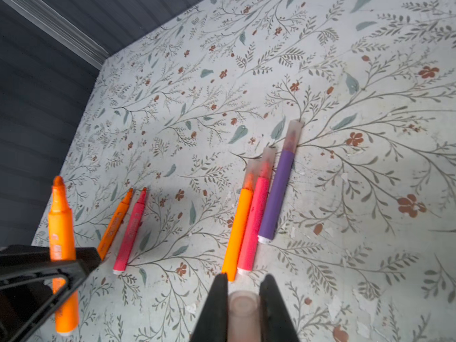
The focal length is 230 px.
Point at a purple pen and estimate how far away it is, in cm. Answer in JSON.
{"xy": [279, 185], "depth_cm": 24.6}
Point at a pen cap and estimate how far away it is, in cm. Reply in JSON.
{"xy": [295, 127], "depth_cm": 26.5}
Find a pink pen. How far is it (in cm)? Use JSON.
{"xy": [139, 208], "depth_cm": 36.0}
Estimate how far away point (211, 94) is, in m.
0.384
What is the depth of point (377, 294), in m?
0.182
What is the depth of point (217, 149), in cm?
33.0
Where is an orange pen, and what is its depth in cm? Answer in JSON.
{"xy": [59, 218], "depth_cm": 17.2}
